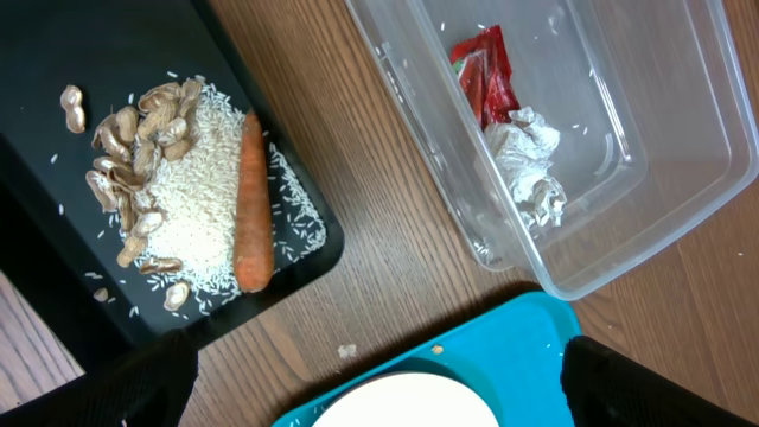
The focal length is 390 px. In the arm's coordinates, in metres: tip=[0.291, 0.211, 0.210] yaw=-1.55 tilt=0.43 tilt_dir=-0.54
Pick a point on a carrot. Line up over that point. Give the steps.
Carrot: pixel (248, 203)
Where the gripper would land: (314, 232)
Offset right in the image: about -0.048 m
Offset up in the image: about 0.024 m
Image right, in the arm's axes = (cos(yaw), sin(yaw)) = (cos(-1.55), sin(-1.55)) = (0.021, -1.000)
Image up, in the arm's axes = (-sin(yaw), cos(yaw)) = (1.000, 0.021)
Move = offset right * image right + offset up * image up = -0.048 * (0.021, -1.000) + 0.024 * (1.000, 0.021) = (0.023, 0.049) m
Goal = tip + move = (0.291, 0.211) + (0.023, 0.049) = (0.314, 0.260) m
Distance to move = sqrt(0.023^2 + 0.049^2) = 0.054 m
Already lined up (within 0.02 m)? 0.054 >= 0.02, so no
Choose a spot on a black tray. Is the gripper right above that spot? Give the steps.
Black tray: pixel (48, 59)
Where the gripper would land: (314, 232)
Offset right in the image: about -0.174 m
Offset up in the image: about 0.119 m
Image right, in the arm's axes = (cos(yaw), sin(yaw)) = (cos(-1.55), sin(-1.55)) = (0.021, -1.000)
Image up, in the arm's axes = (-sin(yaw), cos(yaw)) = (1.000, 0.021)
Move = offset right * image right + offset up * image up = -0.174 * (0.021, -1.000) + 0.119 * (1.000, 0.021) = (0.115, 0.176) m
Goal = tip + move = (0.291, 0.211) + (0.115, 0.176) = (0.406, 0.387) m
Distance to move = sqrt(0.115^2 + 0.176^2) = 0.210 m
Lined up (within 0.02 m)? 0.210 >= 0.02, so no
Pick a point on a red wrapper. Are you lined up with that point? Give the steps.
Red wrapper: pixel (486, 77)
Where the gripper would land: (314, 232)
Offset right in the image: about 0.125 m
Offset up in the image: about 0.118 m
Image right, in the arm's axes = (cos(yaw), sin(yaw)) = (cos(-1.55), sin(-1.55)) = (0.021, -1.000)
Image up, in the arm's axes = (-sin(yaw), cos(yaw)) = (1.000, 0.021)
Move = offset right * image right + offset up * image up = 0.125 * (0.021, -1.000) + 0.118 * (1.000, 0.021) = (0.121, -0.123) m
Goal = tip + move = (0.291, 0.211) + (0.121, -0.123) = (0.412, 0.088) m
Distance to move = sqrt(0.121^2 + (-0.123)^2) = 0.173 m
Lined up (within 0.02 m)? 0.173 >= 0.02, so no
